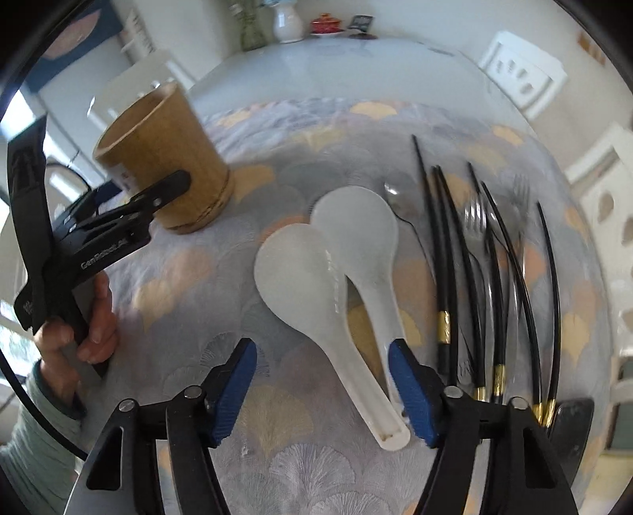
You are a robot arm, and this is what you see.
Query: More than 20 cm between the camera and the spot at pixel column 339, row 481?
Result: No.
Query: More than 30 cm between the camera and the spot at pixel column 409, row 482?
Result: No.
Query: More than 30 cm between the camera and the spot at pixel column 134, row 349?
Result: No.
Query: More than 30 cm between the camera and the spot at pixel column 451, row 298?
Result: No.
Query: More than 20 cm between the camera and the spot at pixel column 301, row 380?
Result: No.
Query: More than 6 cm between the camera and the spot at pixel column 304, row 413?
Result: Yes.
